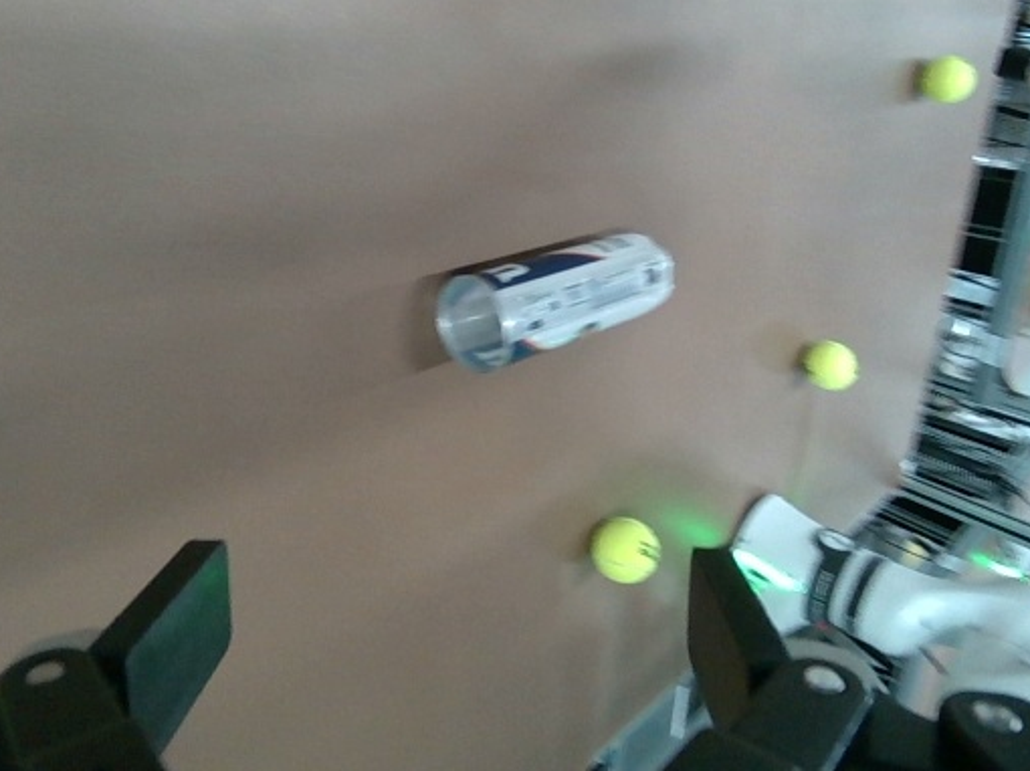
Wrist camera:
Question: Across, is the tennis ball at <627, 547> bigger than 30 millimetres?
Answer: Yes

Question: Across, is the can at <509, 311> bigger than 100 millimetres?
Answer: No

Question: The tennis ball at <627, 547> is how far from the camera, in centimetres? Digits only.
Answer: 80.9

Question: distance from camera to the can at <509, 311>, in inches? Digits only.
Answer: 22.4

